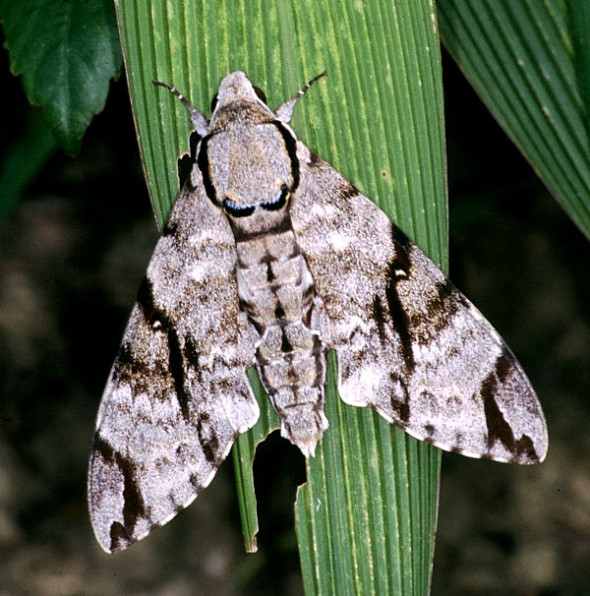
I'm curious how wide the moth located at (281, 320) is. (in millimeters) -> Approximately 53 mm
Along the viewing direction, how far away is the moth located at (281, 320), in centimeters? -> Approximately 13.5 cm
